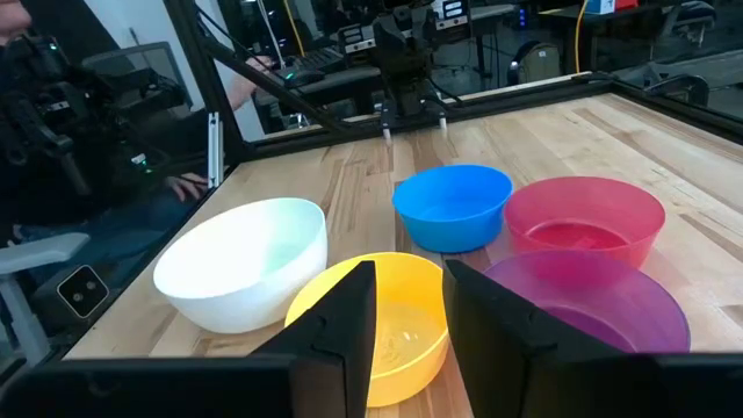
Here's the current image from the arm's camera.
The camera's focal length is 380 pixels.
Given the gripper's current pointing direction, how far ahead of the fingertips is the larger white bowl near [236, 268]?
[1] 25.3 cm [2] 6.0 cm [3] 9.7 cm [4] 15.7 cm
[1] 25.3 cm
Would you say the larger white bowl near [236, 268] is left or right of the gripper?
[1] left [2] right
[1] left
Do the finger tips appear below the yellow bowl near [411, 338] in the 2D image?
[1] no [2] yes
[1] no
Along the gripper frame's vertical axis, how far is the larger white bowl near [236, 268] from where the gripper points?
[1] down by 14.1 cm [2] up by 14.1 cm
[1] down by 14.1 cm
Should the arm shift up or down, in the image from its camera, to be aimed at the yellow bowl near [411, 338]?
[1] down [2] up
[1] down
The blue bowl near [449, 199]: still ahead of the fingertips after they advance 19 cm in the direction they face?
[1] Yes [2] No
[1] Yes
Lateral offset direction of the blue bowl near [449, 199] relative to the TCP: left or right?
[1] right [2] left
[1] right
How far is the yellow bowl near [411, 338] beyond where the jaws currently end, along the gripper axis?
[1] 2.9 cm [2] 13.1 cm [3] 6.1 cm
[2] 13.1 cm
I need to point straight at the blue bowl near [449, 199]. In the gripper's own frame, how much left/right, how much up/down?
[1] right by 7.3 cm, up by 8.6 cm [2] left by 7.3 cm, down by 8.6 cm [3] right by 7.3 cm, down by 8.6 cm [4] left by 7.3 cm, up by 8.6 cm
[3] right by 7.3 cm, down by 8.6 cm
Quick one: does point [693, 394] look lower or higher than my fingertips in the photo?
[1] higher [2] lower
[2] lower
